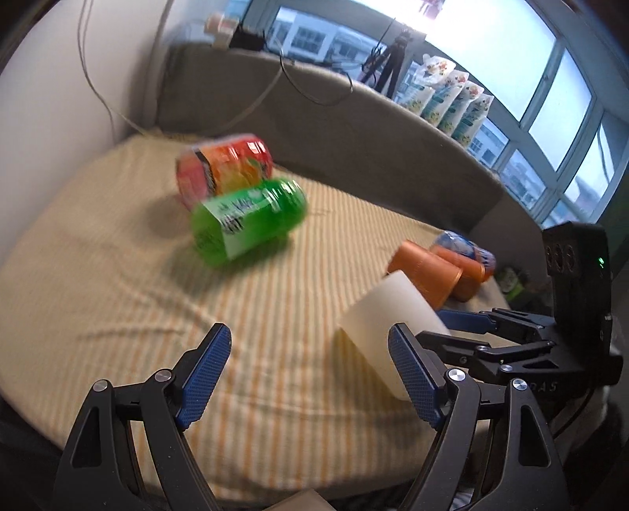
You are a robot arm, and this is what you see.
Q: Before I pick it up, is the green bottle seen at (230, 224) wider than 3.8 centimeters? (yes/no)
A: yes
